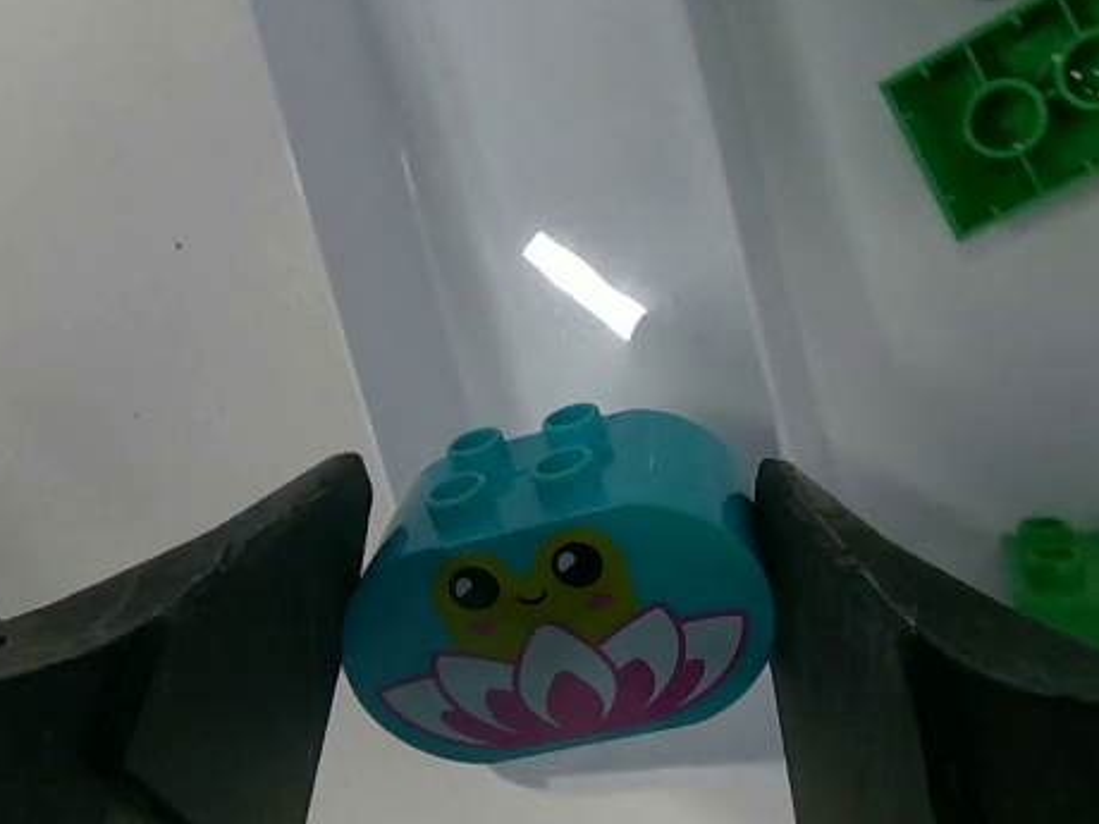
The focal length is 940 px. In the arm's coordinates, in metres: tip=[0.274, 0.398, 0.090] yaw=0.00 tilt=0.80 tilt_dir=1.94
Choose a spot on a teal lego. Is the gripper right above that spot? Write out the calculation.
Teal lego: pixel (562, 583)
Where the gripper would land: (558, 478)
Gap right in the picture ≈ 0.010 m
Gap up in the picture ≈ -0.007 m
Picture right, in the arm's axes = (cos(yaw), sin(yaw)) = (cos(0.00), sin(0.00)) = (1.000, 0.000)
Picture up, in the arm's axes = (-sin(yaw), cos(yaw)) = (0.000, 1.000)
Move = gap right * picture right + gap up * picture up = 0.010 * (1.000, 0.000) + (-0.007) * (0.000, 1.000) = (0.010, -0.007) m
Target = tip + move = (0.274, 0.398) + (0.010, -0.007) = (0.284, 0.391) m
Length of the move = sqrt(0.010^2 + (-0.007)^2) = 0.012 m
Lined up (within 0.02 m)? 0.012 < 0.02, so yes
